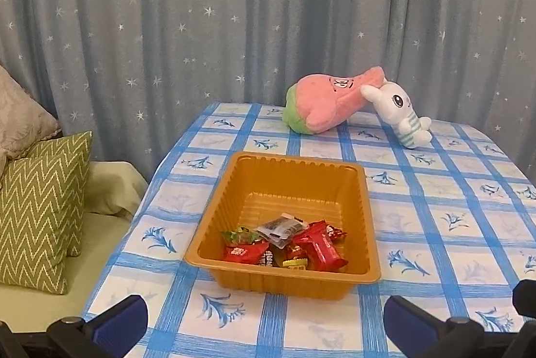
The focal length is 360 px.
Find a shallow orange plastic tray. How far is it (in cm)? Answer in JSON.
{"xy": [228, 195], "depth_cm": 51.1}
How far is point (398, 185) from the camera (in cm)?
64.4
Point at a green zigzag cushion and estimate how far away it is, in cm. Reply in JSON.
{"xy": [29, 214], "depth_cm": 79.6}
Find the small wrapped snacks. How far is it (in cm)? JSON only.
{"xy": [290, 246], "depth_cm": 47.1}
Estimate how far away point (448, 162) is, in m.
0.730
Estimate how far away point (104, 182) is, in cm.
103.9
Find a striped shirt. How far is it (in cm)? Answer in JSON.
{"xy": [409, 132], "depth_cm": 73.9}
